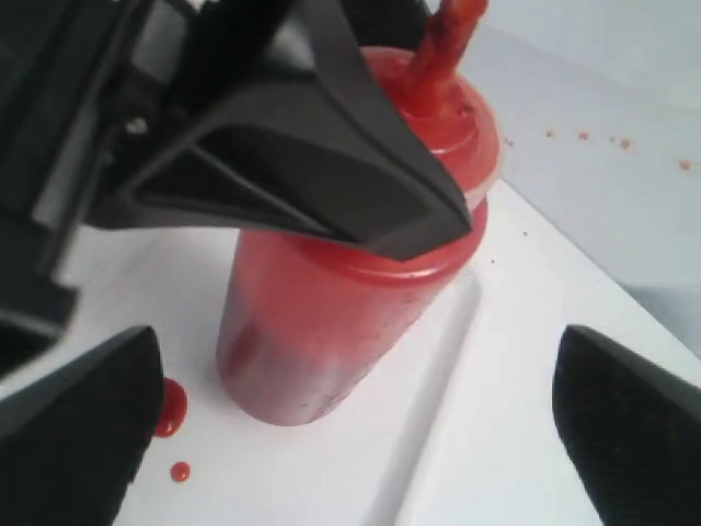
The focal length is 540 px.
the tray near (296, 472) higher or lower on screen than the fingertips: Lower.
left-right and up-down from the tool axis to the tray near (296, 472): 0.027 meters to the left, then 0.131 meters down.
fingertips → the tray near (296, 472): 0.175 meters.
